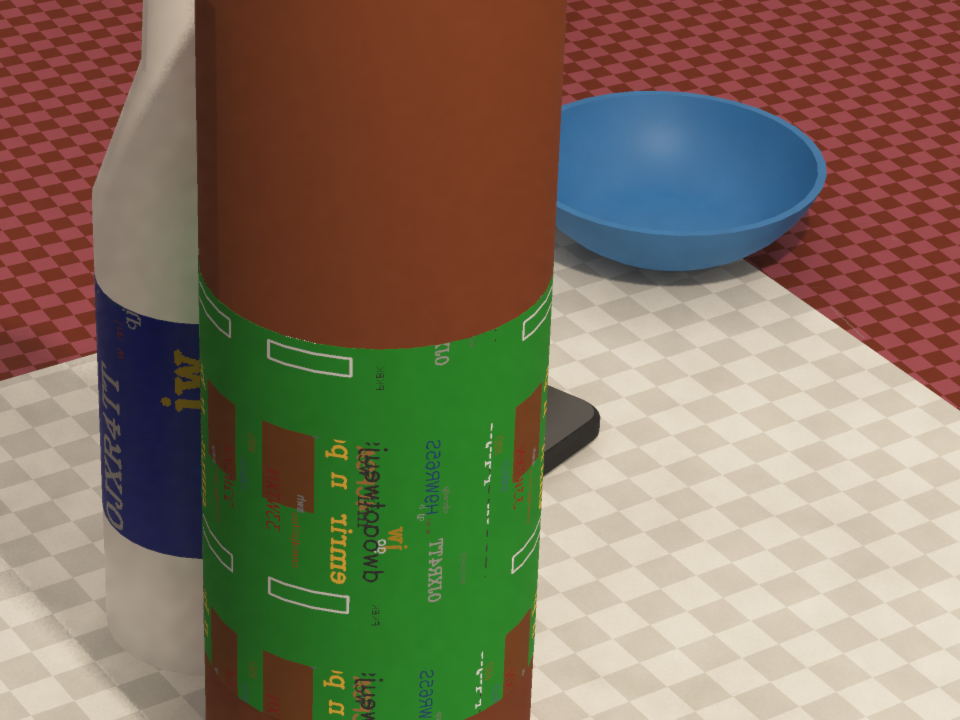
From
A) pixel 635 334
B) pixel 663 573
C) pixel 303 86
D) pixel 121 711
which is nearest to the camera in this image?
pixel 303 86

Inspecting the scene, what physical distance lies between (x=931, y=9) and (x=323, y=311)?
608 mm

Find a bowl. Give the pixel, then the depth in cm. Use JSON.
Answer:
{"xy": [680, 178], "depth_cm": 114.0}

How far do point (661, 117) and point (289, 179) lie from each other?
0.439 meters

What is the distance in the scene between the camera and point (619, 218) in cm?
111.8

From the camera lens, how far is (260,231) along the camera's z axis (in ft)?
2.414

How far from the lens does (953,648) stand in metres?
0.910

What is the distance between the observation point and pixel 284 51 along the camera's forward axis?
70.8 centimetres

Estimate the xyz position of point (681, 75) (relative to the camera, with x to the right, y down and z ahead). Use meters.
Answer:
(0.079, -0.111, 1.228)

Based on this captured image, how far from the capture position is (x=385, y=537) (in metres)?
0.770

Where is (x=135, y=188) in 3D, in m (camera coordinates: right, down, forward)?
(-0.090, -0.045, 0.818)

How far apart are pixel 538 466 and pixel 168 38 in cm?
14.4

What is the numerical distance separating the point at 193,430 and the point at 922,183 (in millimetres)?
403

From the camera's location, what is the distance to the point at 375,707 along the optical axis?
0.797 m

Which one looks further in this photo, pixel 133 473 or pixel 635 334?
pixel 635 334

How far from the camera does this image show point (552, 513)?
3.159 ft

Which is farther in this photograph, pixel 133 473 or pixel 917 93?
pixel 917 93

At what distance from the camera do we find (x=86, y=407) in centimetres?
100.6
